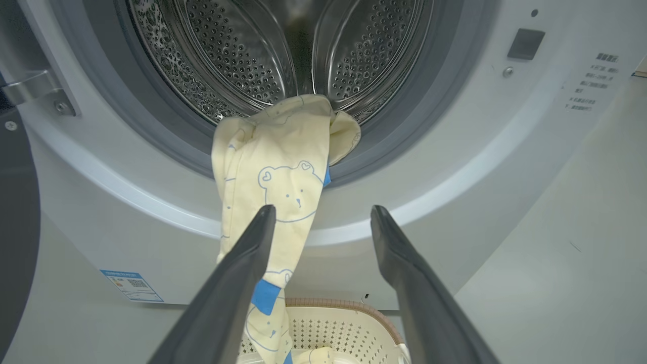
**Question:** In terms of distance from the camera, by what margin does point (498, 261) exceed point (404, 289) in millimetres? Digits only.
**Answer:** 497

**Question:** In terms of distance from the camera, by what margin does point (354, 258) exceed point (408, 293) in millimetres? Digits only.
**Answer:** 264

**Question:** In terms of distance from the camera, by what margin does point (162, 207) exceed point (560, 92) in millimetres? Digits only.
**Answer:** 90

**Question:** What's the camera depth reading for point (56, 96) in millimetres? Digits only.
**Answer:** 201

